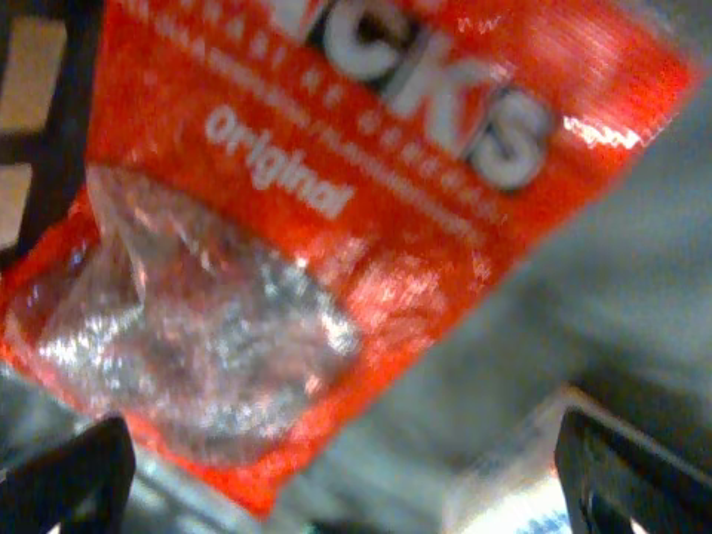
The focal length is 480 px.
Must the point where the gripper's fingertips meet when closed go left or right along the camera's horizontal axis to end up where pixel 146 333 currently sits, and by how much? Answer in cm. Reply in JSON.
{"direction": "left", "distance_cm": 5.1}

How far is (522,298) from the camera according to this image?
13.2 centimetres

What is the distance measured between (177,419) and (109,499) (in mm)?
47

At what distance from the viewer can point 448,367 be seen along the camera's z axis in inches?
5.71

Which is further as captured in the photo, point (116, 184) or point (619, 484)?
point (116, 184)

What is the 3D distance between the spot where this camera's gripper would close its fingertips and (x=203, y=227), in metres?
0.058

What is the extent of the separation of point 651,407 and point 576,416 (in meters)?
0.062

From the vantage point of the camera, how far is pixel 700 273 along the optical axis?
0.391 feet

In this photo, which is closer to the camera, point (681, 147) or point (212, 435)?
point (681, 147)

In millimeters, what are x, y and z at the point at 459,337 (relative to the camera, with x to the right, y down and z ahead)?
(30, 21, 141)

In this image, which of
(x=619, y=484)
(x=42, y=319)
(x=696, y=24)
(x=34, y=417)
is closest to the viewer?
(x=619, y=484)

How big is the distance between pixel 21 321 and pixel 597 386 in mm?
160

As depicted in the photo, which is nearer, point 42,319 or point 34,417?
point 42,319

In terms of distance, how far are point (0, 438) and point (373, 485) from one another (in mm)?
141

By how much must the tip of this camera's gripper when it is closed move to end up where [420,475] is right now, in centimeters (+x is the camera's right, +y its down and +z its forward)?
(2.4, 3.6, 6.7)

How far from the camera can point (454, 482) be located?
16.0 centimetres

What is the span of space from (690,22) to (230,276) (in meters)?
0.117

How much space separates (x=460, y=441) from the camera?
0.153 meters

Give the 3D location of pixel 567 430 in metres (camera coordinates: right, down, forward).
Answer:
(0.040, 0.031, 0.091)

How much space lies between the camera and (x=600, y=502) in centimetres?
8.2

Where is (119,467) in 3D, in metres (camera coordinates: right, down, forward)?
(-0.044, 0.038, 0.088)

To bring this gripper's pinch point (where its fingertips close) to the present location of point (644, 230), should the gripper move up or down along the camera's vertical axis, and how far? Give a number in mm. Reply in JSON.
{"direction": "up", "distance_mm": 43}

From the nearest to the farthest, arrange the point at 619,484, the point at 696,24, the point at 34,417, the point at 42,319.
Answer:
the point at 619,484 → the point at 696,24 → the point at 42,319 → the point at 34,417

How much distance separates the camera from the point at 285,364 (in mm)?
124

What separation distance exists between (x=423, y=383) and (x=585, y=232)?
0.064m

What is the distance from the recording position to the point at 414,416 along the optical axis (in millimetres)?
154

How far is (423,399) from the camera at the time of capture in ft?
0.496
